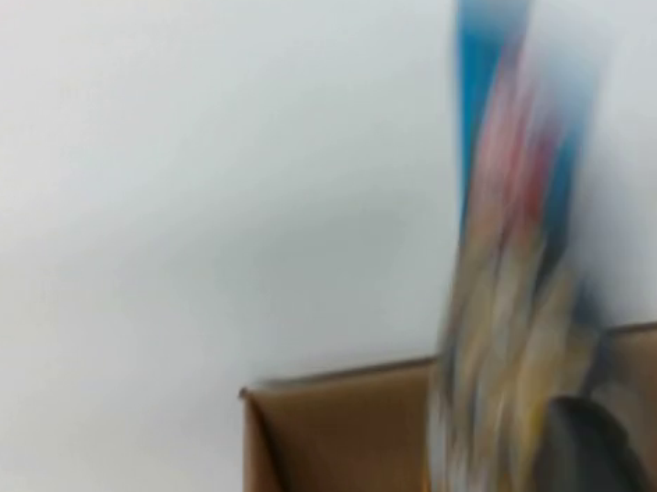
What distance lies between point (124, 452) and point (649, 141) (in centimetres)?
23.2

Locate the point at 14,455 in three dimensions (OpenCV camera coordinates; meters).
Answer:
(-0.128, 0.086, 0.345)

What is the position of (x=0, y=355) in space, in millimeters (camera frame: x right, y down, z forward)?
(-125, 42, 322)

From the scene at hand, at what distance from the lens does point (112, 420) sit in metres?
0.337

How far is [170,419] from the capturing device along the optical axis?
0.337 metres

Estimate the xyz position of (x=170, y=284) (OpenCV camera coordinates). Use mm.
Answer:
(-58, 14, 308)

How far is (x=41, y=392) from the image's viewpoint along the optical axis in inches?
13.00

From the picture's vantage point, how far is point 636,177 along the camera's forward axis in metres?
0.277

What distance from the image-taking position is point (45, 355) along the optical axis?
0.322m

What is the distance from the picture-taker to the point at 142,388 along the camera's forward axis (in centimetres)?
33.0

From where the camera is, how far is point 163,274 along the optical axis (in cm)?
30.6

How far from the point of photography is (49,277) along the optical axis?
1.012ft

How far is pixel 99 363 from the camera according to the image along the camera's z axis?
0.324 m
